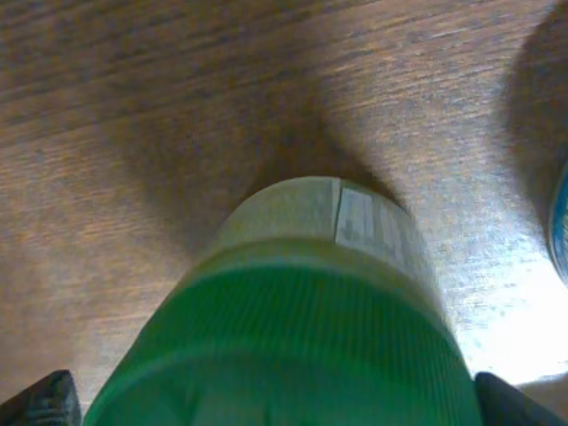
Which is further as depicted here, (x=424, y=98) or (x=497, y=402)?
(x=424, y=98)

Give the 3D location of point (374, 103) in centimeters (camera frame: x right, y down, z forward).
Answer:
(2.4, -2.9, 12.8)

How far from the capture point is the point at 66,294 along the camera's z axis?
0.544 ft

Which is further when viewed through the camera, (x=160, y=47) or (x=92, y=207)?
(x=92, y=207)

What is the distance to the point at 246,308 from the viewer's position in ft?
0.225

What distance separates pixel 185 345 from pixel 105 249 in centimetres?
10.3

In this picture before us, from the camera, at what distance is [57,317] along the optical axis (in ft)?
0.559

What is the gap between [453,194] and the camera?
0.133 meters

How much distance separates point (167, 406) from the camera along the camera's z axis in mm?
66

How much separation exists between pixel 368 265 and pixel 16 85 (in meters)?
0.123

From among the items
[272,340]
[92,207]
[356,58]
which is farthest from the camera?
[92,207]

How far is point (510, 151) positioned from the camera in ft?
0.417

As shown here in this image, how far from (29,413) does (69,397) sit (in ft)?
0.049

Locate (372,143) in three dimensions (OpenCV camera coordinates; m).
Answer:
(0.025, -0.019, 0.132)

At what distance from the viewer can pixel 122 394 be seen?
67mm

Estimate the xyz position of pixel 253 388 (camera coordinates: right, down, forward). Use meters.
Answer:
(-0.004, 0.023, 0.062)

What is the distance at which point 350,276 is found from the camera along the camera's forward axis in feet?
0.252

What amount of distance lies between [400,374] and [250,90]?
3.65 inches

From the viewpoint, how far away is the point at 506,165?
0.128 metres

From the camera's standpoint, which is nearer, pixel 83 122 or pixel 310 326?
pixel 310 326

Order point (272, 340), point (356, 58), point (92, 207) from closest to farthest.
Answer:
point (272, 340)
point (356, 58)
point (92, 207)

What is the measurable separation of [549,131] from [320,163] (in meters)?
0.061

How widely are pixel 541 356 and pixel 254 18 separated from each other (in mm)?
131
